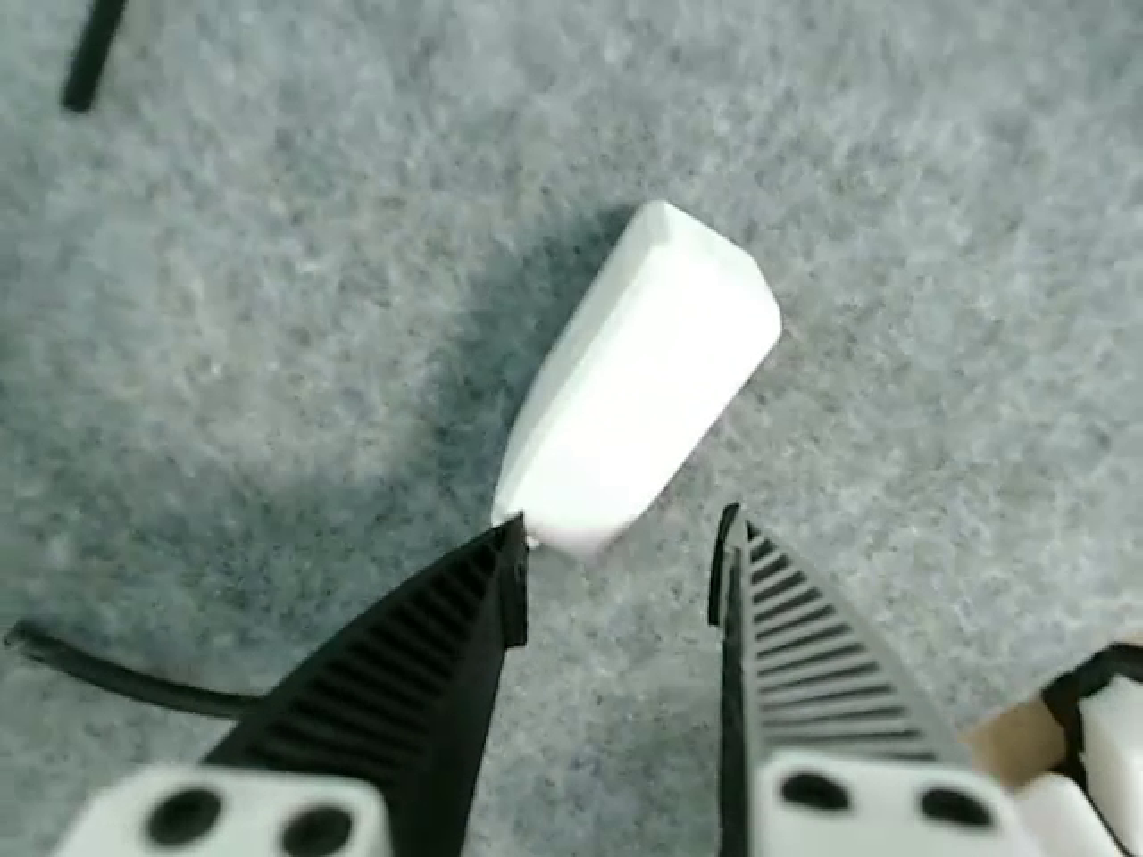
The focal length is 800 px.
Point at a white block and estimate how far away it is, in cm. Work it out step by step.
Position in the image: (633, 382)
Endpoints: (540, 544), (727, 242)
Apparent span = √((727 − 540)² + (544 − 242)²) = 355 px
Real span ≈ 5.6 cm
Depth = focal length × real span / apparent span = 800 × 5.6 / 355 = 12.6 cm
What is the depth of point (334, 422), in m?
0.138
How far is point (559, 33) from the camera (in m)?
0.115
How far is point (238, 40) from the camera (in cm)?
11.6
